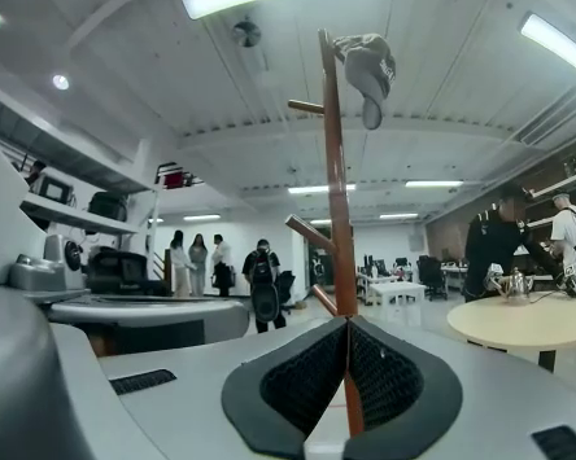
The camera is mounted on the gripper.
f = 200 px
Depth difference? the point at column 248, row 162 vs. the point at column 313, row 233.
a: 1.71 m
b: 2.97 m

b

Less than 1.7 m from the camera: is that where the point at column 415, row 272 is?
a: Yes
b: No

b

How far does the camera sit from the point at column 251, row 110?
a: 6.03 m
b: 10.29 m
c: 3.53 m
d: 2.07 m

d

